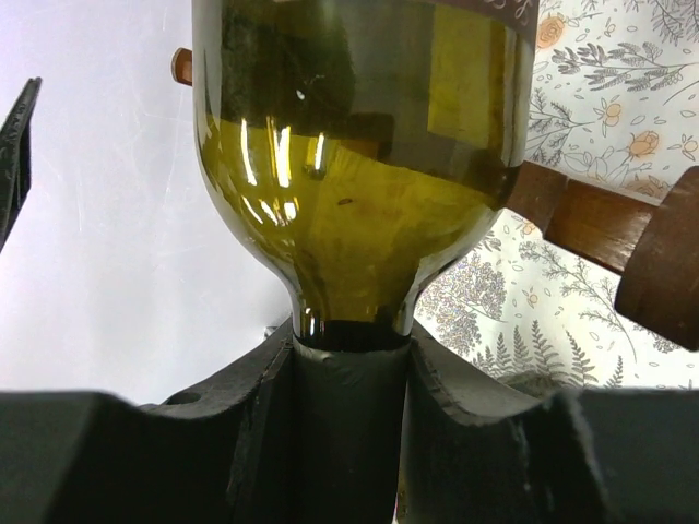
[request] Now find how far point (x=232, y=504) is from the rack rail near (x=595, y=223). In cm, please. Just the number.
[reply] 8.6
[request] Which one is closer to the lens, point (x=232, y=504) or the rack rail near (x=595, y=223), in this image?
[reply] point (x=232, y=504)
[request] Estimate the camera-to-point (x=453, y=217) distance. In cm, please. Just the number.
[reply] 9.3
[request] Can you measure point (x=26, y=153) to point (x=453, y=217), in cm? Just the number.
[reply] 28.3
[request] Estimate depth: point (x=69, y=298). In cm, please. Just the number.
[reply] 60.4
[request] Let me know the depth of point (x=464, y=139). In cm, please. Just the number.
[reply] 8.8
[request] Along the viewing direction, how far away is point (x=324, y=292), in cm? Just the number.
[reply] 9.9
